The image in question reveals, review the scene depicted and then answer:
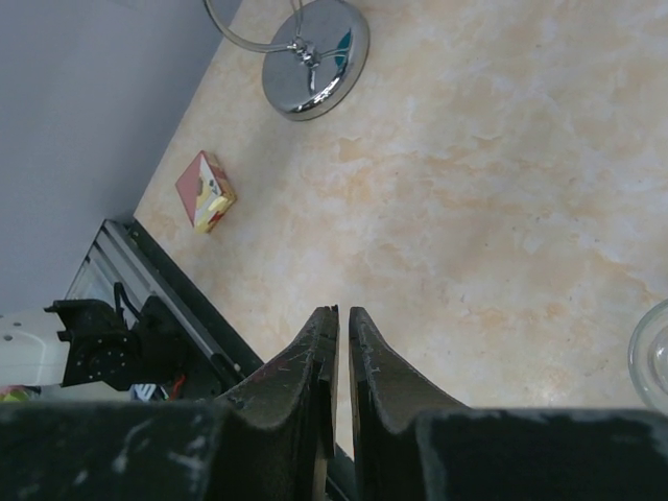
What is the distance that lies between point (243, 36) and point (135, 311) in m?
0.408

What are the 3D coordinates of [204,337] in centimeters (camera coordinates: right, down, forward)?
(-15.7, 10.6, 55.4)

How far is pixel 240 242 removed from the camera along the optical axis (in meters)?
0.554

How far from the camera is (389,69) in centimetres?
47.4

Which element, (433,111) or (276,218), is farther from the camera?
(276,218)

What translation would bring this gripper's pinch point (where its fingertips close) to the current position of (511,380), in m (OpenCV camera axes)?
(0.134, 0.078, 0.191)

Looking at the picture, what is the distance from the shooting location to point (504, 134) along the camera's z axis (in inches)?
15.12

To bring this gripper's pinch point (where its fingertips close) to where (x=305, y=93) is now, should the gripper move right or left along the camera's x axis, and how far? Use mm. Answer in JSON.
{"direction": "left", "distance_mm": 35}

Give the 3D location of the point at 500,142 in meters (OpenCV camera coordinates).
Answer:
(0.144, -0.094, 0.385)

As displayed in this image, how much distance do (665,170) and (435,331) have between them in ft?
0.685

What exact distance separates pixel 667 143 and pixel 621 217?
0.061 meters

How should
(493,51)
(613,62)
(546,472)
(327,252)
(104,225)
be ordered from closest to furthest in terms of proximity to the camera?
(546,472), (613,62), (493,51), (327,252), (104,225)

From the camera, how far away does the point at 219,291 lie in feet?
1.831

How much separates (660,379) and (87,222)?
773mm

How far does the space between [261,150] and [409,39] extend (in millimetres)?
219

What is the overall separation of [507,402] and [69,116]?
2.193ft

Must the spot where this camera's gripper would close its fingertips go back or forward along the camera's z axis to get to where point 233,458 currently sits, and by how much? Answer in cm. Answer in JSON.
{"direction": "back", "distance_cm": 11.6}

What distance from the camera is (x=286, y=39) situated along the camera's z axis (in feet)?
1.800

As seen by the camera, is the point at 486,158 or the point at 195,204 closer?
the point at 486,158

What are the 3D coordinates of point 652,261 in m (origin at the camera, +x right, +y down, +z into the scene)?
(0.221, 0.008, 0.301)

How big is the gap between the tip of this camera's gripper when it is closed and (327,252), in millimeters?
324

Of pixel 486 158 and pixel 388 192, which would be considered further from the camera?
pixel 388 192

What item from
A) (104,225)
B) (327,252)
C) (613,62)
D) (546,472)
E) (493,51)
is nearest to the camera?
(546,472)

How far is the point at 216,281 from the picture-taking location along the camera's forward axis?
565 millimetres

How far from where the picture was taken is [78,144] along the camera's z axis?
26.57 inches

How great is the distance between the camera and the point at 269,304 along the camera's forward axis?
50.4 centimetres

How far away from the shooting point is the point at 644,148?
1.044ft
